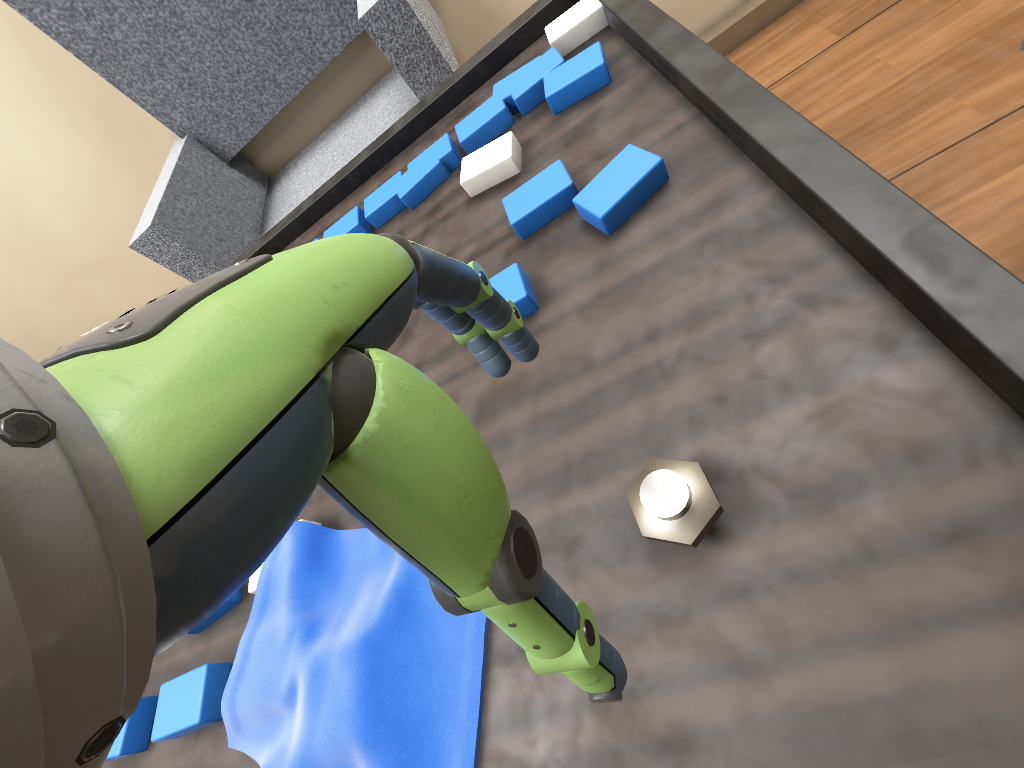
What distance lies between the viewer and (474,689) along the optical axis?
0.323m

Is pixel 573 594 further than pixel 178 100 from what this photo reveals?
No

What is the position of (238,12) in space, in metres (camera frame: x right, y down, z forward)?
(-0.666, -0.904, 1.100)

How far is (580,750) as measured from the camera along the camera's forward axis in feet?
0.914

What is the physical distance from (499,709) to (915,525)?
279mm

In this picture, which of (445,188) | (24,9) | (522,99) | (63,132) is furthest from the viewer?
(63,132)

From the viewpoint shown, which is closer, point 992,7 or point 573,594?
point 573,594

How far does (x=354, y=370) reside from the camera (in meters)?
0.080

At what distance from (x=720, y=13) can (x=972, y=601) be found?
1826mm

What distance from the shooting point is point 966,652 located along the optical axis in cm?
21.4

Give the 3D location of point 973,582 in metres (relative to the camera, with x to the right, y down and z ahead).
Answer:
(0.227, 0.098, 0.223)

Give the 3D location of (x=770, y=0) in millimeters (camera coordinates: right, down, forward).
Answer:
(796, -1181, 1393)

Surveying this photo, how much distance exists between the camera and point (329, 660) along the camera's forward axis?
363 mm

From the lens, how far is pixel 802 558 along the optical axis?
26.1 centimetres

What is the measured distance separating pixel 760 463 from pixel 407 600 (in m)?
0.292

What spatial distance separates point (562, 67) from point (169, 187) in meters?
1.077

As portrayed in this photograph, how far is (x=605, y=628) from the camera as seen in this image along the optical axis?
30.0 cm

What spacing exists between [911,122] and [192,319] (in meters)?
1.547

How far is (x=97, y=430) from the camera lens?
4.9 cm

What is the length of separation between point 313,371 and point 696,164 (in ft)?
1.497

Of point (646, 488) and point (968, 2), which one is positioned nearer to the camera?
point (646, 488)

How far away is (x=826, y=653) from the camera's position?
0.239m

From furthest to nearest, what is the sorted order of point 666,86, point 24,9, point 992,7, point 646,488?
point 992,7, point 24,9, point 666,86, point 646,488
